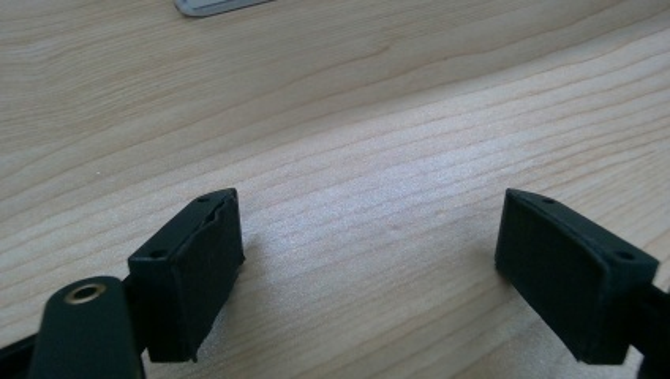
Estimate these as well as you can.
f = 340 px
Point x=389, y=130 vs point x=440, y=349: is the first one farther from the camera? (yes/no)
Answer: yes
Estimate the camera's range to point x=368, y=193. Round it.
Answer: about 11 centimeters
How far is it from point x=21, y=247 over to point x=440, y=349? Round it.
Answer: about 13 centimeters
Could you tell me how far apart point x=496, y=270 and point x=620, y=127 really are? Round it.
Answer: about 8 centimeters
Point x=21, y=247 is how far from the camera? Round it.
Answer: about 11 centimeters
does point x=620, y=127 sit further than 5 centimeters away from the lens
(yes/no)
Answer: yes
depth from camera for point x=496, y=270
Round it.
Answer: about 10 centimeters
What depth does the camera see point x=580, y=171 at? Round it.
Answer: about 12 centimeters
